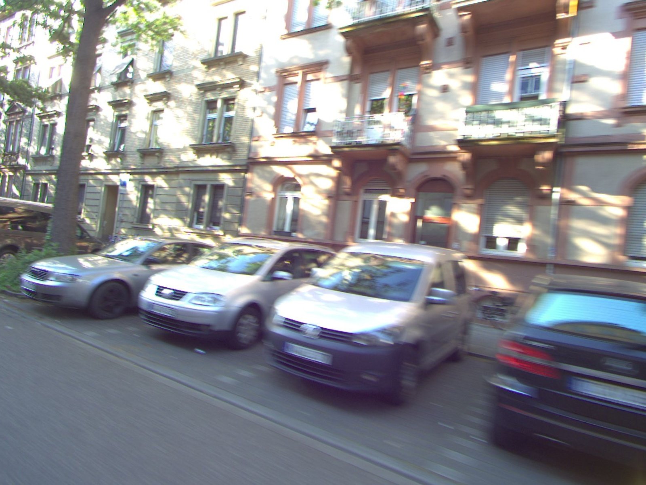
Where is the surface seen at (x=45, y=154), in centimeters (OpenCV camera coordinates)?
(-1663, -504, 2393)

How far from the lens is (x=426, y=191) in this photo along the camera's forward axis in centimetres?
1210

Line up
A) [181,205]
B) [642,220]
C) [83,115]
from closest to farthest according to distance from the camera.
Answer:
[83,115] → [642,220] → [181,205]

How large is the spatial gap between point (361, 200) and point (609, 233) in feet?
22.1

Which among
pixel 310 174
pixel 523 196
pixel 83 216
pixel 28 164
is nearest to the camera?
pixel 523 196

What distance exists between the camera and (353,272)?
646cm

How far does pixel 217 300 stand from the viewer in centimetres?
545

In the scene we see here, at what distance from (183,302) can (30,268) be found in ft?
10.6

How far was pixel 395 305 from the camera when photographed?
4504mm

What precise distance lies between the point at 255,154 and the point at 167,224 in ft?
18.3

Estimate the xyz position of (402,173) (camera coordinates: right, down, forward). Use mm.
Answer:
(2361, -1978, 11914)

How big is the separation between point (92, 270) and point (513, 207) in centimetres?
1000

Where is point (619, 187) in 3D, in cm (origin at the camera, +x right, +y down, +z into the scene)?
(691, -124, 935)

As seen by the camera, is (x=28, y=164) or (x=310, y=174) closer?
(x=310, y=174)

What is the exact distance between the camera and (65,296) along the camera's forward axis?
616cm

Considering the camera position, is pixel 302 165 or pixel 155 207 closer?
pixel 302 165

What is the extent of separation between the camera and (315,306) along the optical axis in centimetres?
451

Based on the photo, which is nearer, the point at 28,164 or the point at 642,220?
the point at 642,220

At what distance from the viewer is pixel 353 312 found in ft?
14.2

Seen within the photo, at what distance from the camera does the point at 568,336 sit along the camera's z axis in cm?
314

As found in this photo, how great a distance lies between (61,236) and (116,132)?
14249 millimetres

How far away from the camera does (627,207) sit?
30.4 ft

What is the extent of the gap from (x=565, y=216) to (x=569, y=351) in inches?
315
